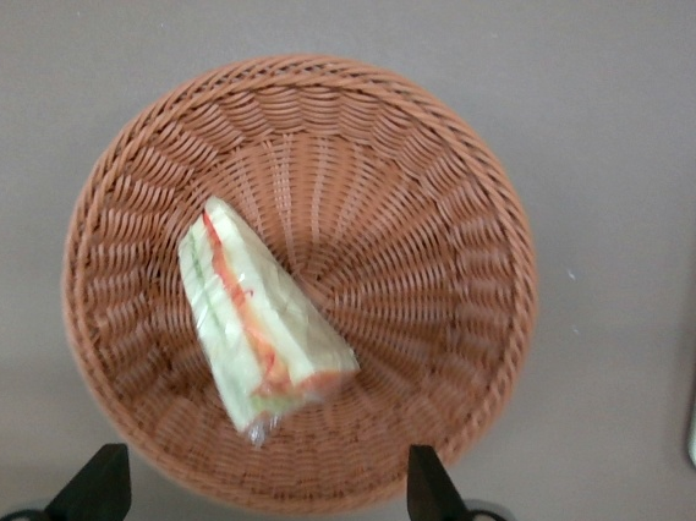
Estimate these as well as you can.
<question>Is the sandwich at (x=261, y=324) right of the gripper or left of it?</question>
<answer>left</answer>
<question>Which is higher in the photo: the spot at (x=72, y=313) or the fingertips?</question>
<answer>the spot at (x=72, y=313)</answer>
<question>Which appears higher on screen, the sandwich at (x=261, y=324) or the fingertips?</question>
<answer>the sandwich at (x=261, y=324)</answer>
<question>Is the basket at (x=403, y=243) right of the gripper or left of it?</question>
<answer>right</answer>
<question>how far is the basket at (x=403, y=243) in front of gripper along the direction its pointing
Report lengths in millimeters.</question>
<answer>~171 millimeters</answer>
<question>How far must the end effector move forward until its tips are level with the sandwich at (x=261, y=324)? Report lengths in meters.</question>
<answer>~0.085 meters</answer>
